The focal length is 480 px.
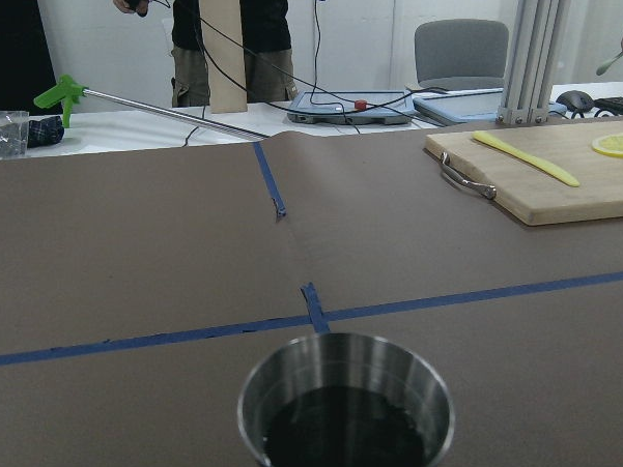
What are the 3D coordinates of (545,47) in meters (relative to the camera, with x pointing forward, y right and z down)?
(0.661, 0.320, -0.255)

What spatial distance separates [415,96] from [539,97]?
1.848 ft

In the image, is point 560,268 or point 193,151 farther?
point 193,151

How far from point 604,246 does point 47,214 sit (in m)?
0.506

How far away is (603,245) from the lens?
0.404 m

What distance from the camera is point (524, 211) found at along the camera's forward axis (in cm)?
43.7

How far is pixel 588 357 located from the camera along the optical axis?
0.945 feet

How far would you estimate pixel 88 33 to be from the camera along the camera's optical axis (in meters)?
2.242

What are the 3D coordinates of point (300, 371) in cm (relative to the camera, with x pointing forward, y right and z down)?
(16.3, -0.4, 4.7)

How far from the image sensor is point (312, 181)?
0.534 meters

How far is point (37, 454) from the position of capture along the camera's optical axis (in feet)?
0.759

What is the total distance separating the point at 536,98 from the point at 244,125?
0.645m

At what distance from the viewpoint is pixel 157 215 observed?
0.462 metres

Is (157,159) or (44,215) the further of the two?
(157,159)

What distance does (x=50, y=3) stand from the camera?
2155 mm

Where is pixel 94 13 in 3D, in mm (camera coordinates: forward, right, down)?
(2211, -1001, -1017)

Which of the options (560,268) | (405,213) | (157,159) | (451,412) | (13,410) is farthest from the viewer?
(157,159)

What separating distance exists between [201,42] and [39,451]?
1112 millimetres

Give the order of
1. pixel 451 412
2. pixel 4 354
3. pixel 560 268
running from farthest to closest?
pixel 560 268, pixel 4 354, pixel 451 412

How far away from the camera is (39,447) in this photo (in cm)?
23.4

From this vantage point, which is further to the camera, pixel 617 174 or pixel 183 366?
pixel 617 174

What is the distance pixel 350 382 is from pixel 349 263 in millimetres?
219

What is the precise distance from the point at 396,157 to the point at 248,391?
0.489 metres
